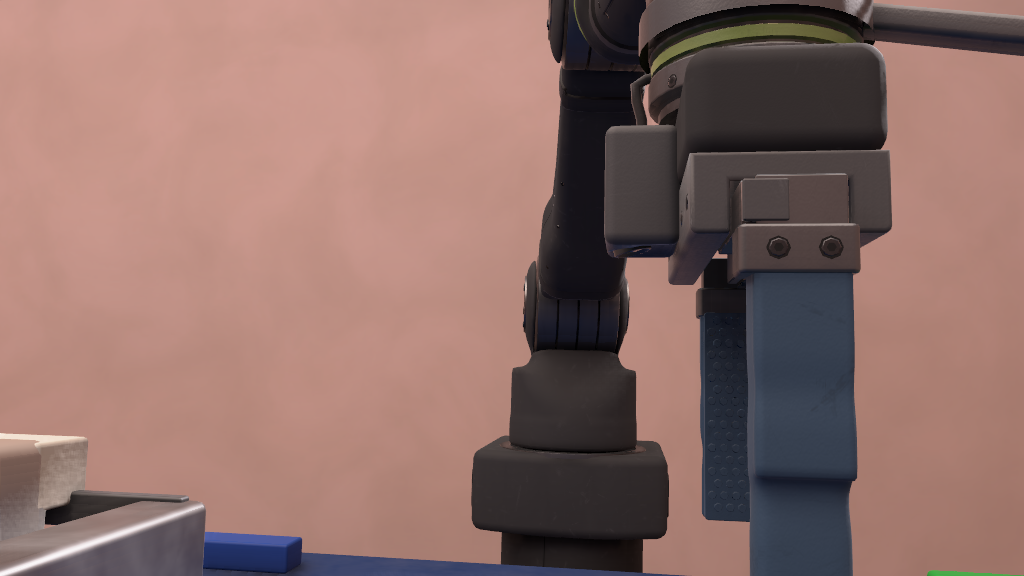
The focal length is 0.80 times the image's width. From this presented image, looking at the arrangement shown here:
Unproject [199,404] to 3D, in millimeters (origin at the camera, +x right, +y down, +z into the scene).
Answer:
(-830, 310, 2185)

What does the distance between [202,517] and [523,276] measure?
5.374 ft

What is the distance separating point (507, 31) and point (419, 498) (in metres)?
1.229

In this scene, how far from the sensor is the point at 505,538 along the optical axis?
3.171 feet

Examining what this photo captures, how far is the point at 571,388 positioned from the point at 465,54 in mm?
1452

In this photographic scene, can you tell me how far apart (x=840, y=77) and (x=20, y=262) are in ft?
8.371

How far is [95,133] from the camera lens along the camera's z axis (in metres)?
2.299

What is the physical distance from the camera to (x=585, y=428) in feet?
2.991

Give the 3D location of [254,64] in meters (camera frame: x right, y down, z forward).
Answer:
(-0.705, -0.612, 2.251)

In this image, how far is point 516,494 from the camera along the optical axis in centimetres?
90.6

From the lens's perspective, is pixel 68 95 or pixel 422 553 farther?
pixel 68 95

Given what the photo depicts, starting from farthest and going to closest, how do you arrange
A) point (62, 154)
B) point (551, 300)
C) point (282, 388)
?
1. point (62, 154)
2. point (282, 388)
3. point (551, 300)

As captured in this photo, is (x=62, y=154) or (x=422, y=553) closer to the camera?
(x=422, y=553)

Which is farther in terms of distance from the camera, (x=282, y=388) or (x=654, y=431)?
(x=282, y=388)

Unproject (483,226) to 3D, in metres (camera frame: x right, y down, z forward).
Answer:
(-0.074, -0.159, 2.121)

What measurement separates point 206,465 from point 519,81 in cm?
130.1

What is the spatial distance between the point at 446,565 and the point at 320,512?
136.8cm

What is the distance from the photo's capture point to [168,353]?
221.0 centimetres

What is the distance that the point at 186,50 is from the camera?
228.3 cm

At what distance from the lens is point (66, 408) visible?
7.338 ft

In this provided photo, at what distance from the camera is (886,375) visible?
76.89 inches

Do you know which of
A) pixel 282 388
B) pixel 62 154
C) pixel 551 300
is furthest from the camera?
pixel 62 154

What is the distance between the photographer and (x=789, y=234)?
0.588 feet
